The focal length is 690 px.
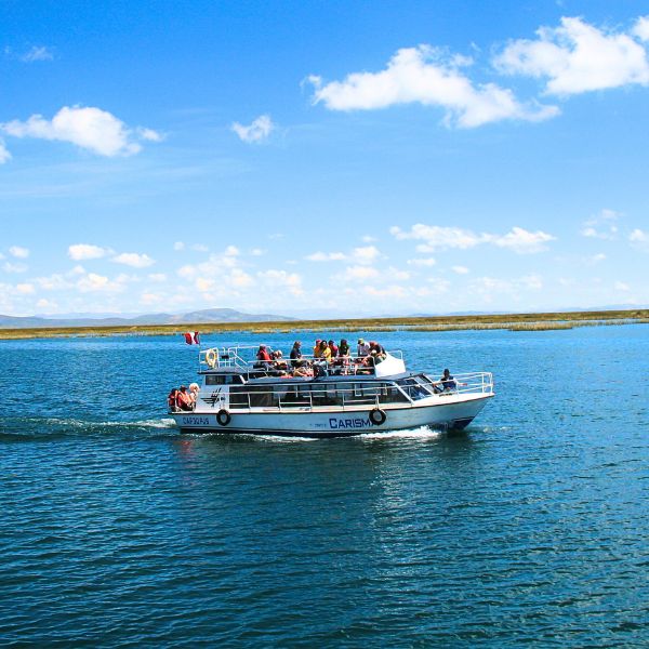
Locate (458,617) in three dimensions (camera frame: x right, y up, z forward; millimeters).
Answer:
(3272, -7167, 16906)

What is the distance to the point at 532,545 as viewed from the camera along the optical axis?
21.3m

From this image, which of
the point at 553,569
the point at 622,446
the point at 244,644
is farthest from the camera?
the point at 622,446

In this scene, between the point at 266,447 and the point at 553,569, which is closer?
the point at 553,569

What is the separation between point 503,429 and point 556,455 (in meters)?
7.47

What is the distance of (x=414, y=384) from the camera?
3947 cm

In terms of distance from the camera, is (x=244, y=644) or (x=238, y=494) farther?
(x=238, y=494)

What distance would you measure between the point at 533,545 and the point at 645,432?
21247mm

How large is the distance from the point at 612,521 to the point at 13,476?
83.0 ft

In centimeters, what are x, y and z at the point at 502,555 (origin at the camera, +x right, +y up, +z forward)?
(531, -689, 2059)

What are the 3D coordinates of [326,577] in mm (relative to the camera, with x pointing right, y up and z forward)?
(46, -7096, 19391)

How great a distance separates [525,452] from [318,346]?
14.0 m

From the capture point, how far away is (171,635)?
53.2 ft

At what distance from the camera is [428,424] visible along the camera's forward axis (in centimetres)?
3972

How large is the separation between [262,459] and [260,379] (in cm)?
721

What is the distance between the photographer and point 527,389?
59594 millimetres

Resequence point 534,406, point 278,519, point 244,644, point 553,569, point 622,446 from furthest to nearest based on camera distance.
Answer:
1. point 534,406
2. point 622,446
3. point 278,519
4. point 553,569
5. point 244,644

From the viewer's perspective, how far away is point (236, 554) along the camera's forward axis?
2119 centimetres

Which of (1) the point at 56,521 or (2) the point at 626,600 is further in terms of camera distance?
(1) the point at 56,521

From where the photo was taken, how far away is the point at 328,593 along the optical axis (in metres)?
18.3

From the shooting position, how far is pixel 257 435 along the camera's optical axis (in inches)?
1604

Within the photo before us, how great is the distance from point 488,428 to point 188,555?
81.1 feet

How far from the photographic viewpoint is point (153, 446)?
127ft
